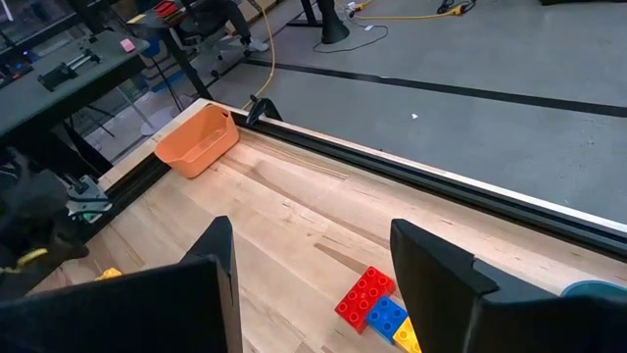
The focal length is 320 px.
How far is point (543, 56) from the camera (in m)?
1.885
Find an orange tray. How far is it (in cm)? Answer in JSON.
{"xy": [208, 124], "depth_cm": 68.5}
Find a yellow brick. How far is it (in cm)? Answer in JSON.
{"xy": [404, 331], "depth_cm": 30.0}
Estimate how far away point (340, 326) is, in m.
0.342
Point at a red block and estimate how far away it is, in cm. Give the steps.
Pixel: (375, 285)
Opposite edges: (347, 321), (385, 275)
Size in pixels = √((385 − 347)² + (321 − 275)²) = 60 px
Real size ≈ 6.2 cm
Distance = focal length × real size ÷ size in pixels = 320 × 6.2 ÷ 60 = 33.1 cm
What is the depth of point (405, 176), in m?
0.435
